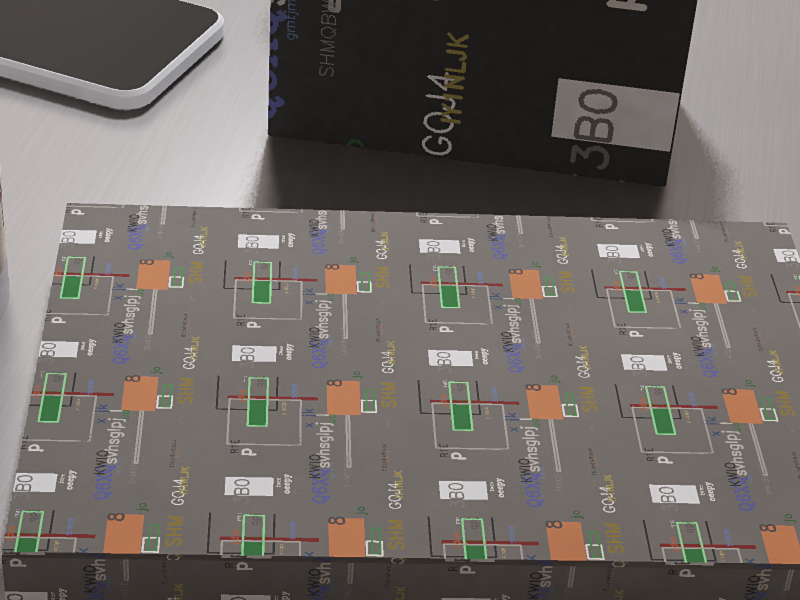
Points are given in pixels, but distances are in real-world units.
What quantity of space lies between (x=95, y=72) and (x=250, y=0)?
9.2cm

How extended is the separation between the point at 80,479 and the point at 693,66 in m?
0.330

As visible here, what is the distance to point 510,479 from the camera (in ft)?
1.600

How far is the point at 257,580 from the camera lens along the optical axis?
1.520 ft

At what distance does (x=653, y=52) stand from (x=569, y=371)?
137 mm

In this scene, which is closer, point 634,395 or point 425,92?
point 634,395

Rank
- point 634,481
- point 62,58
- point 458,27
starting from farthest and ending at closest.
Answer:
point 62,58 → point 458,27 → point 634,481

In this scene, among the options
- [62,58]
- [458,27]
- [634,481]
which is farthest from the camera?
[62,58]

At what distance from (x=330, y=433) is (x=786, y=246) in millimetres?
169

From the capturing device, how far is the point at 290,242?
56.8 cm

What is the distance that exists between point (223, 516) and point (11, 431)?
0.083 m

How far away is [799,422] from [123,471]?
18.2 centimetres

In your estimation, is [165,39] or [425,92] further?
[165,39]

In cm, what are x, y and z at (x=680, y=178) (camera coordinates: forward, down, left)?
(64.7, -4.2, -9.6)

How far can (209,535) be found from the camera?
1.524 feet

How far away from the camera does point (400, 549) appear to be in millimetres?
464

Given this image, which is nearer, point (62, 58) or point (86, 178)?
point (86, 178)

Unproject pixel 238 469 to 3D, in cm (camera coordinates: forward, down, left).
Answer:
(48.5, 4.4, 4.1)

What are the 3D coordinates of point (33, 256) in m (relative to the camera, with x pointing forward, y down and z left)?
(0.588, -0.014, 0.114)

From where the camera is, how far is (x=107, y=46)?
0.681 meters

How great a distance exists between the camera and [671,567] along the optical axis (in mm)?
466

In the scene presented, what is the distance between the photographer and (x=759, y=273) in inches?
22.43

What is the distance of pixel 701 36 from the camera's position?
2.400 feet
